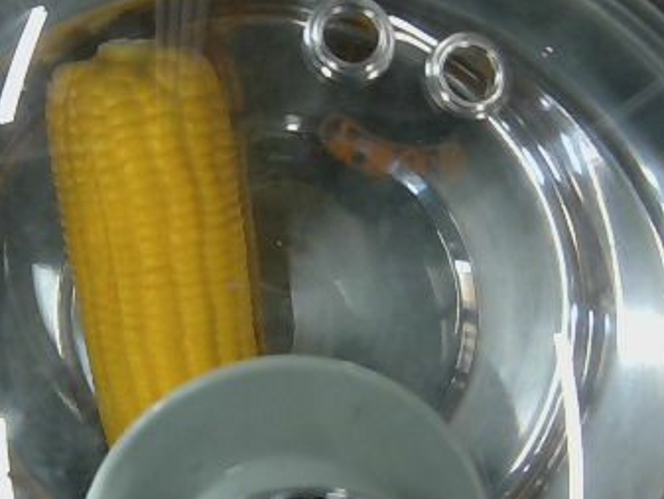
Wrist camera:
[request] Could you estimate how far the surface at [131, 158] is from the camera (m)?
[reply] 0.225 m
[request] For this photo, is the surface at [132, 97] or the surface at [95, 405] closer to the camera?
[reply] The surface at [132, 97]
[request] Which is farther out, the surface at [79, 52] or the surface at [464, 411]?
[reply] The surface at [464, 411]
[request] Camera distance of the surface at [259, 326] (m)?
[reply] 0.263 m
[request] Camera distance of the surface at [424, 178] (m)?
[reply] 0.257 m
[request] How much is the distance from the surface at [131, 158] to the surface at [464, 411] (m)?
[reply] 0.125 m
